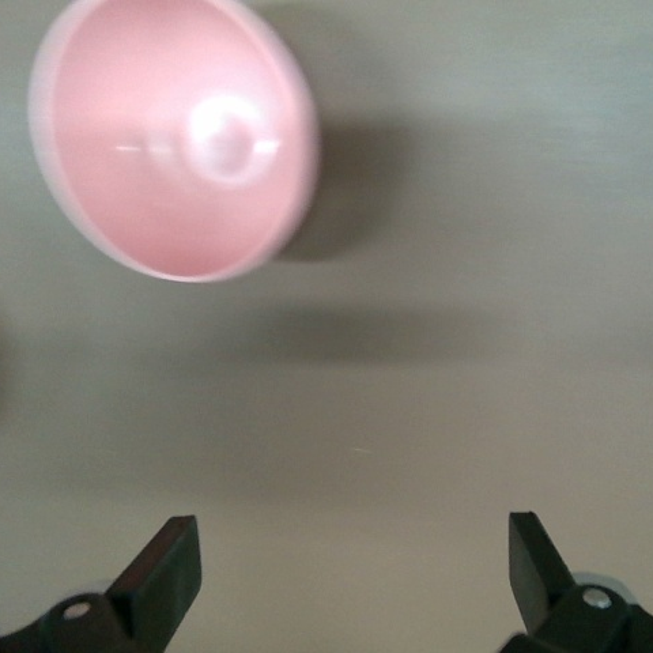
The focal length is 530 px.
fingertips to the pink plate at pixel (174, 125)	9.7 inches
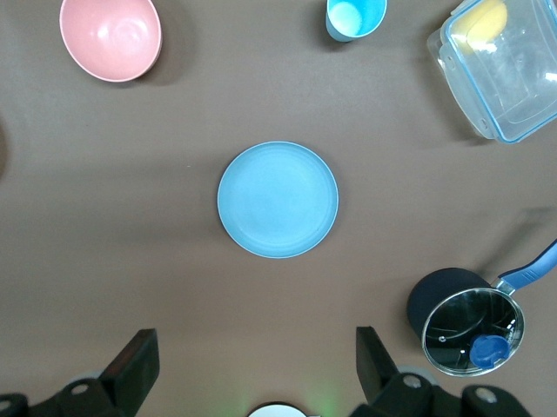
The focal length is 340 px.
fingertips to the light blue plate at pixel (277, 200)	16.8 inches
